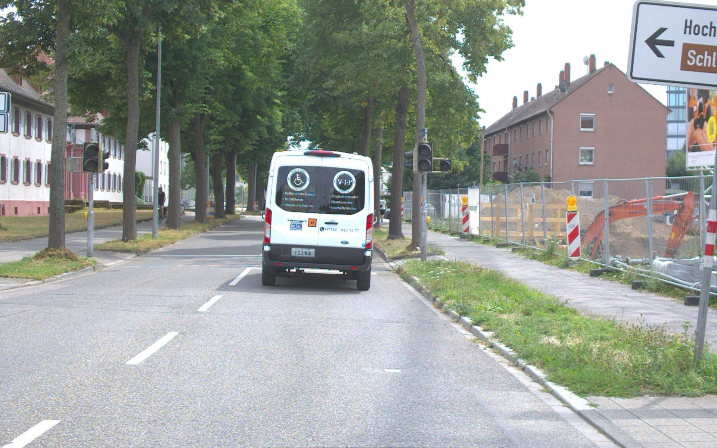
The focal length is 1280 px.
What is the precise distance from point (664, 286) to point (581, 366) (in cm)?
1156

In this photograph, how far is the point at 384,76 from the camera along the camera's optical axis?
4264 centimetres

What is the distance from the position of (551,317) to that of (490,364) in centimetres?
461

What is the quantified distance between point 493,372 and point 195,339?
377 centimetres

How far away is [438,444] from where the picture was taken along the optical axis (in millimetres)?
8402

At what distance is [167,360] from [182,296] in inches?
352

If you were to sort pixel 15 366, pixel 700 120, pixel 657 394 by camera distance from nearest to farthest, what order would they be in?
pixel 657 394 < pixel 15 366 < pixel 700 120

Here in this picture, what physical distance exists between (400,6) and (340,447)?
30912 millimetres

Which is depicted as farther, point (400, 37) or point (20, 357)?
point (400, 37)

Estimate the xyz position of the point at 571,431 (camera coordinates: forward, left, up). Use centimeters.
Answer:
(914, -154, -150)

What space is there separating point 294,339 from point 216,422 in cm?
578

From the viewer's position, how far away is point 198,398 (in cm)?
989

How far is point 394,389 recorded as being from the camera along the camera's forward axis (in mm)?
10821

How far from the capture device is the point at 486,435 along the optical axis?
8.80 metres

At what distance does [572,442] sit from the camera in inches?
337

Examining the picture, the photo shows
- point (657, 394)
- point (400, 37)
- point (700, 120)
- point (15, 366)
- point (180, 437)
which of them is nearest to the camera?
point (180, 437)

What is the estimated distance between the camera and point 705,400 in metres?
10.3

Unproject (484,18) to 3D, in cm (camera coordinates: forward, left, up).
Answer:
(4194, -421, 653)

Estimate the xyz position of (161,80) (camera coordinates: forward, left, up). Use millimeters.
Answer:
(43680, 6658, 4714)

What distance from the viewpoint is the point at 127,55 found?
4911 cm

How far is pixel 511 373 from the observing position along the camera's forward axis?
1224cm

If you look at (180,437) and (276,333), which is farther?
(276,333)

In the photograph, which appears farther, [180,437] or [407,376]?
[407,376]
